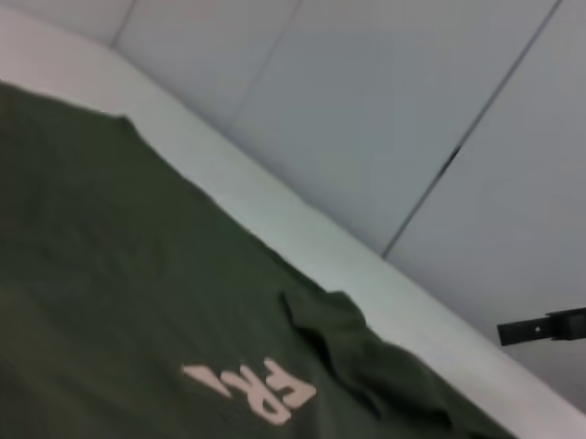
Query: depth of the spot at column 356, row 124
Result: 1061 millimeters
Query: The spot at column 557, row 97 and the spot at column 180, row 20: distance?
Result: 709 millimeters
Query: In this picture, how far from the camera is the spot at column 180, row 20?
Result: 1235 millimeters
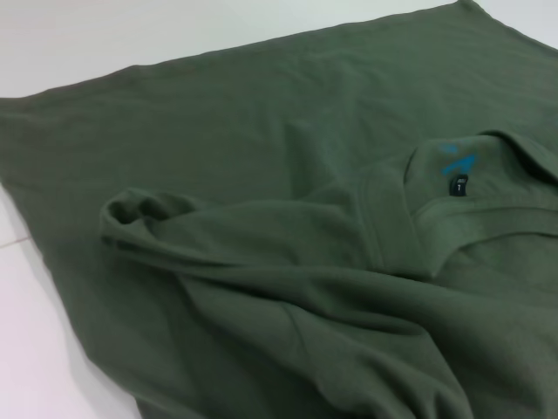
Query: depth of the spot at column 185, row 302
Result: 271 millimeters
Query: The spot at column 109, row 300 and the spot at column 185, row 302: distance?
Result: 38 millimeters
Query: In this picture, how far from the camera is the spot at column 332, row 391?
Result: 233 millimeters
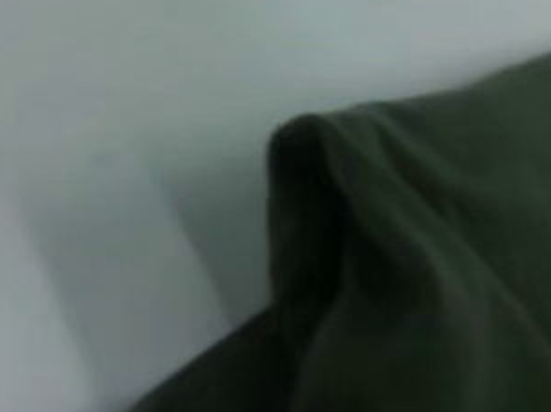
Query: depth of the spot at column 502, row 20
Result: 319 millimeters
Query: The spot at column 502, row 20 and the spot at column 117, row 322: distance?
Result: 156 millimeters
Query: In this picture, how far from the camera is the spot at column 77, row 138?
Result: 240 millimeters
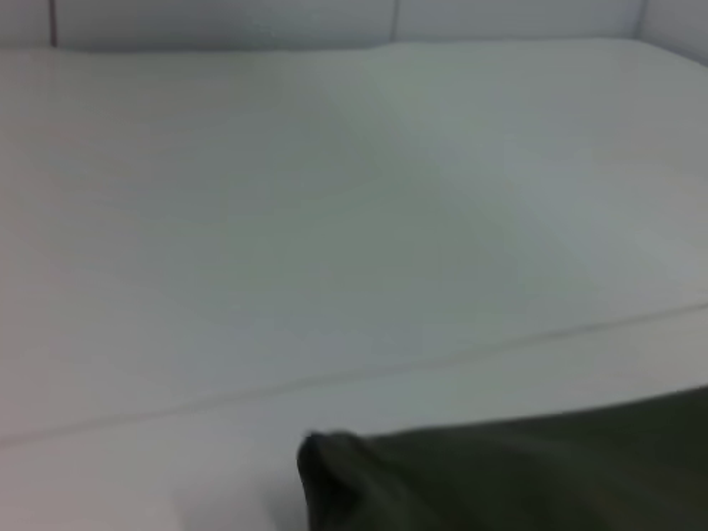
Query: depth of the spot at column 581, row 62
Result: 1076 millimeters
Query: The spot at column 593, row 453 and the spot at column 174, row 249: distance?
Result: 272 millimeters
Query: In this picture, how far from the camera is the spot at column 577, row 170?
Result: 739 millimeters
